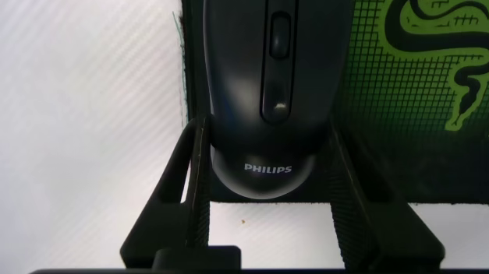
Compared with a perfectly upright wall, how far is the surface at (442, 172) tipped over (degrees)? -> 90
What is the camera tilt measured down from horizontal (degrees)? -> 68
